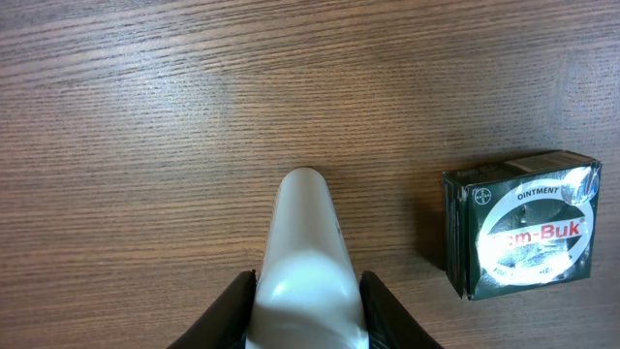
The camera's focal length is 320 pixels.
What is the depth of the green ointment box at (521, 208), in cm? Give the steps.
True span ~ 6.6 cm
Opposite edges: (511, 159), (537, 287)
Apparent span = sqrt((537 - 511)**2 + (287 - 159)**2) = 131 px
Depth = focal length * true span / apparent span = 320 * 6.6 / 131 = 16.1 cm
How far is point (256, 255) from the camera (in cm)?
17.8
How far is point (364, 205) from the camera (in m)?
0.172
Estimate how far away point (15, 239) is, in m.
0.174
